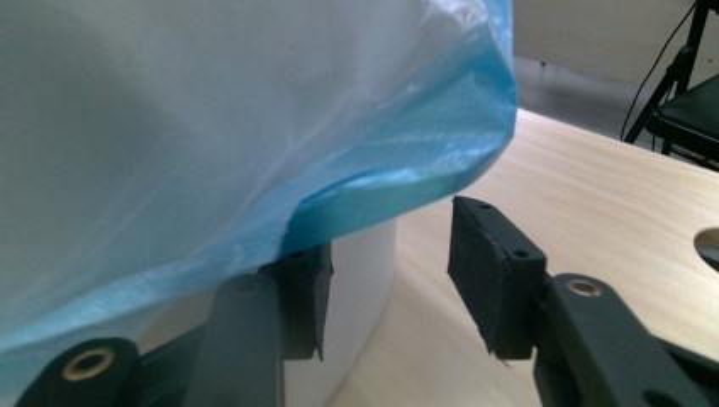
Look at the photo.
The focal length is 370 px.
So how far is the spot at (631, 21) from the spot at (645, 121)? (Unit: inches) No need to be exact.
20 in
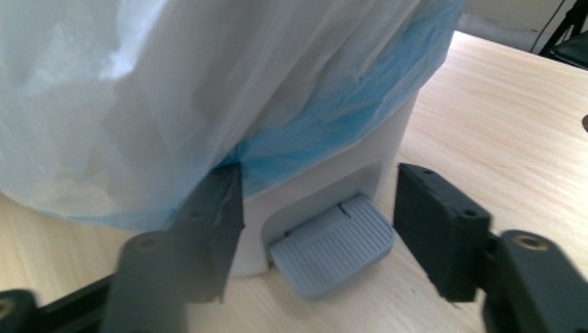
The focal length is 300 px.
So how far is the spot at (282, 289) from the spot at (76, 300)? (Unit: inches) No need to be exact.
5 in
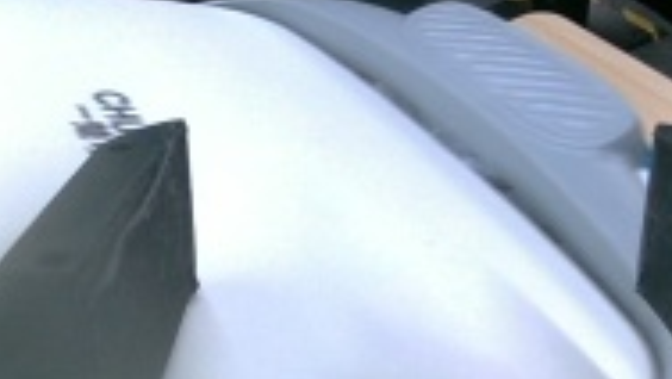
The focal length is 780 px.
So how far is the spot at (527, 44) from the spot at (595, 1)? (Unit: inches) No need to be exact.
72 in
